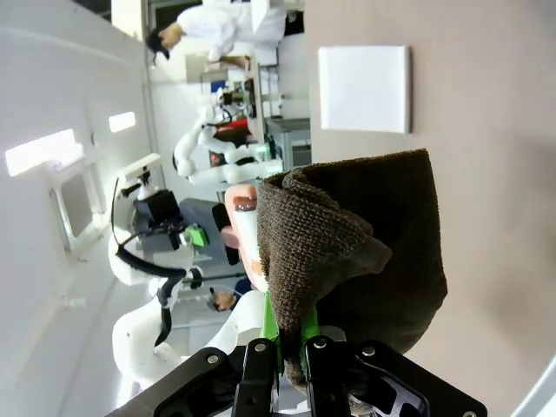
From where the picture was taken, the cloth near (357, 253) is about 114 mm away.
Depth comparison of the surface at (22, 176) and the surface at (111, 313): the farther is the surface at (111, 313).
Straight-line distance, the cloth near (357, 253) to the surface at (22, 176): 2501 mm.
